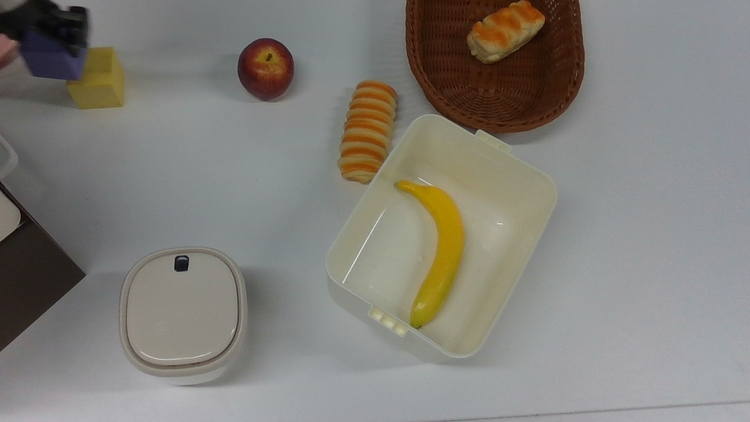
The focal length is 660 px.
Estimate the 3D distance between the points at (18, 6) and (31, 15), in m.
0.03
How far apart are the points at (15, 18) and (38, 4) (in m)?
0.03
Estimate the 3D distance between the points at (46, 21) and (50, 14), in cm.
1.6
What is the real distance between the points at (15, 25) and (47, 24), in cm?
5.3
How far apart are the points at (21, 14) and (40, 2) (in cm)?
2.5
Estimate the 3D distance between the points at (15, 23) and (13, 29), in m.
0.01
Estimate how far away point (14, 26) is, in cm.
70.5
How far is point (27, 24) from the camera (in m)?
0.71
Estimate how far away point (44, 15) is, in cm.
73.2
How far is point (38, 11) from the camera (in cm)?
70.8
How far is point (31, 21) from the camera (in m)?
0.71
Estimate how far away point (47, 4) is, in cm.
72.0
